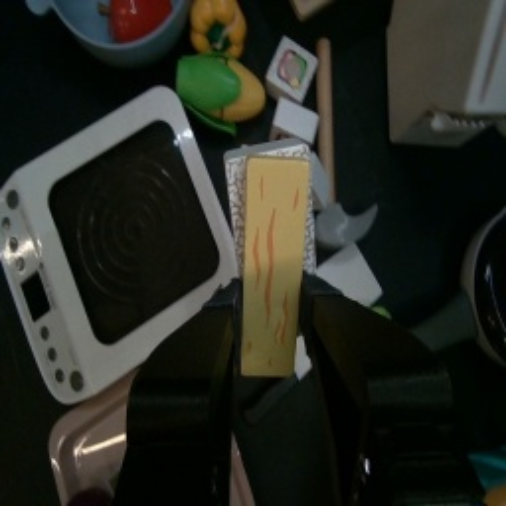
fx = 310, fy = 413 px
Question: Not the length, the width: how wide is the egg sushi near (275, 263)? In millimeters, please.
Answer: 24 mm, roughly.

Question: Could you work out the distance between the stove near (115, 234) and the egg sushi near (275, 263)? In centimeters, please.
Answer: About 19.5 cm.

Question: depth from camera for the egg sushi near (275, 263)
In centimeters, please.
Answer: Approximately 12.5 cm.

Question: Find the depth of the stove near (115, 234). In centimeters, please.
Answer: The camera is 27.0 cm from the stove near (115, 234).

